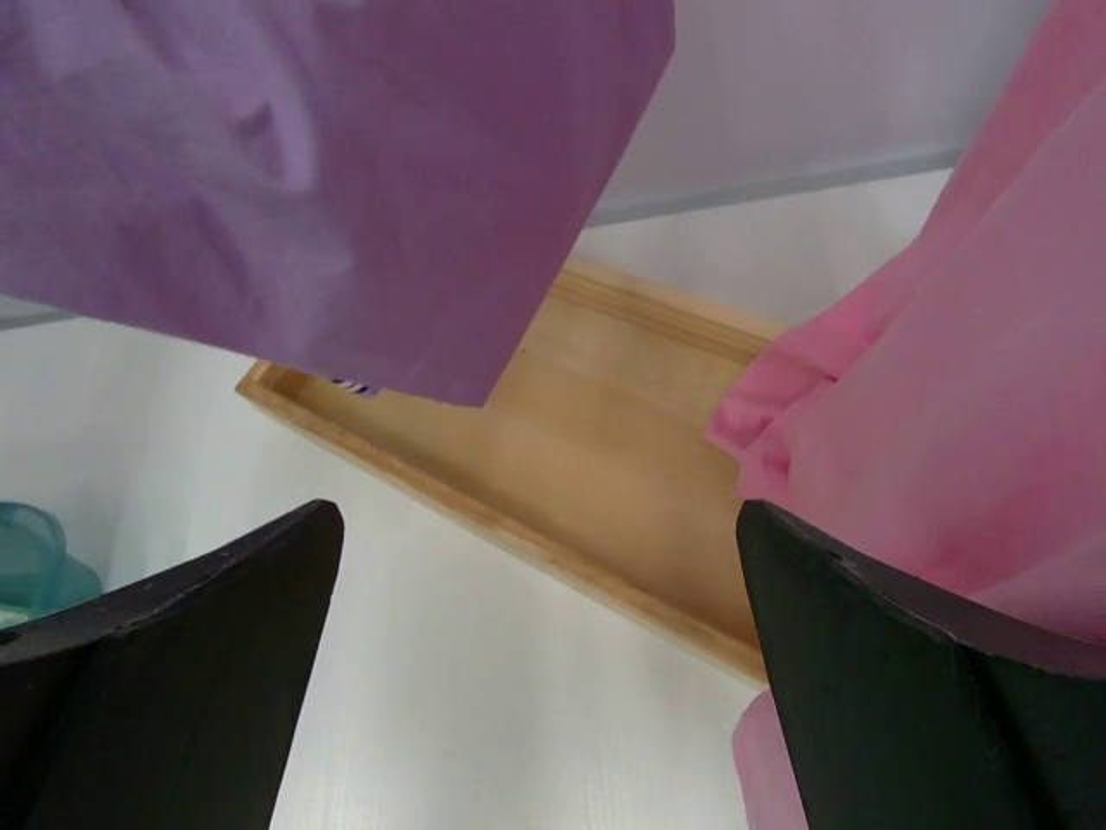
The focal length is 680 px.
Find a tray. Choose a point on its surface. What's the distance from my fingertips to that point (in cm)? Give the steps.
Where the fingertips would meet: pixel (536, 513), depth ≈ 14.9 cm
Tray: pixel (605, 450), depth ≈ 53.8 cm
Forward = object depth - fingertip depth = 53.8 - 14.9 = 38.9 cm
Right of the fingertips ≈ 4.5 cm
Down from the fingertips ≈ 0.3 cm
Straight-line distance = sqrt(forward^2 + right^2 + down^2) = sqrt(38.9^2 + 4.5^2 + 0.3^2) = 39.2 cm
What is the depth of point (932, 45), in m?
0.535
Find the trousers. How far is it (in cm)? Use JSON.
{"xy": [313, 158], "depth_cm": 21.2}
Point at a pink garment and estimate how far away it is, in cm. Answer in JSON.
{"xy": [934, 415], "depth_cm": 23.8}
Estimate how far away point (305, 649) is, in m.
0.128
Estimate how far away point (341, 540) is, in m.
0.150
